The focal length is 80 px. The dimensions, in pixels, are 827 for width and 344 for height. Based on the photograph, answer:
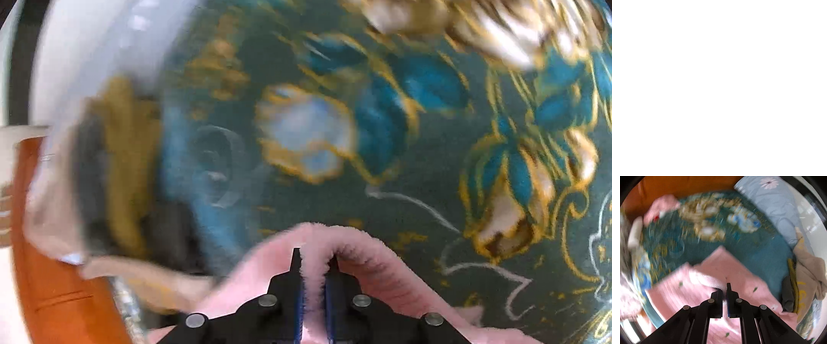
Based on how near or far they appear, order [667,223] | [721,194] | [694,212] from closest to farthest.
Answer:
[667,223], [694,212], [721,194]

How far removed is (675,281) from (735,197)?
2.026ft

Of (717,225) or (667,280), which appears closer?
(667,280)

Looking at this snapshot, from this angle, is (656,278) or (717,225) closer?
(656,278)

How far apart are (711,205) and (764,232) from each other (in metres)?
0.304

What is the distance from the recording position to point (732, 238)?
0.278 m

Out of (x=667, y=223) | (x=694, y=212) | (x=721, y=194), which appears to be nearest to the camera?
(x=667, y=223)

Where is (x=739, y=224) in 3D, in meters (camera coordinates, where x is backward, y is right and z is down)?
(-0.319, 0.072, -0.171)

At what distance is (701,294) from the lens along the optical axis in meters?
0.171

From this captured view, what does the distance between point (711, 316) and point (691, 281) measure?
12.8 cm

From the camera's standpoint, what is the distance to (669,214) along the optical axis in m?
0.252

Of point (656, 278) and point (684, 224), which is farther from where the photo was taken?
point (684, 224)

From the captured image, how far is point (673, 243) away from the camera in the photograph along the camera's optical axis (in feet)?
0.708

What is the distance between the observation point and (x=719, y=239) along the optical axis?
0.864 feet

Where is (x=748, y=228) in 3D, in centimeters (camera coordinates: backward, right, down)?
(-32.2, 11.1, -15.3)

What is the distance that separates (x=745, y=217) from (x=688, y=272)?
0.368 m

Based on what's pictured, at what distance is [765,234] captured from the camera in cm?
34.1

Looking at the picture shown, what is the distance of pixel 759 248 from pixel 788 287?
0.657 feet

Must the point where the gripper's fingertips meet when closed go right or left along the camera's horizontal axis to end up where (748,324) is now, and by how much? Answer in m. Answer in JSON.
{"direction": "right", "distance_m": 0.019}

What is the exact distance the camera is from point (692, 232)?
24.8 centimetres

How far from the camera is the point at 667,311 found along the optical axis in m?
0.131

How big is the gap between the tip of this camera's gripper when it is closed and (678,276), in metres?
0.120

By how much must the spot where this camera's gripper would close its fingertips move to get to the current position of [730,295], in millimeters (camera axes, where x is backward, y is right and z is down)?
(43, 9, 3)

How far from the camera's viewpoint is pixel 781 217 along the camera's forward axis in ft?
1.129

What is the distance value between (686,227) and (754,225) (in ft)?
0.998

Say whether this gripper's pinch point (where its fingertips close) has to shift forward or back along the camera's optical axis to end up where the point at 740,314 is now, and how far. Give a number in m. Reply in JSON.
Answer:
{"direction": "back", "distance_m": 0.069}

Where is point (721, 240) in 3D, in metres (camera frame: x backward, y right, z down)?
(-0.262, -0.008, -0.075)
